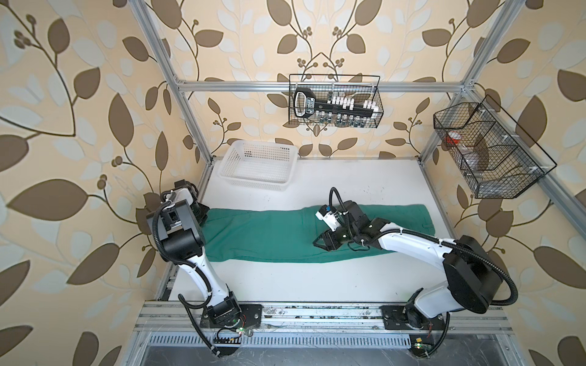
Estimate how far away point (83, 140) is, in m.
0.566
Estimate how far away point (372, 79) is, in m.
0.921
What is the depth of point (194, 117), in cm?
107.2
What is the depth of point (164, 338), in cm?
71.9
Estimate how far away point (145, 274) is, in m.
0.790
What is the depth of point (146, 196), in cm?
78.7
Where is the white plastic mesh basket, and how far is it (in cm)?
(269, 166), 119.2 cm
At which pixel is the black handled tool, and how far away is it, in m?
(305, 105), 0.870 m
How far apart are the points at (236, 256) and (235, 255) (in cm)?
0.9
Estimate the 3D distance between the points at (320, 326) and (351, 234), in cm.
34.1
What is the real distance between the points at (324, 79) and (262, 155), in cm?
49.7
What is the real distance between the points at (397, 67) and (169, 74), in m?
0.897
